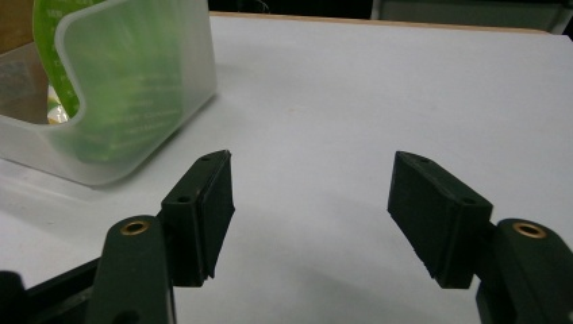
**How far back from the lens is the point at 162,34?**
0.17 metres

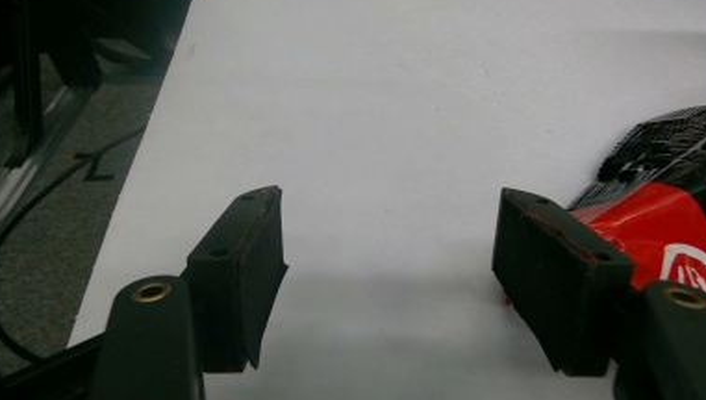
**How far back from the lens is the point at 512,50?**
0.23 metres

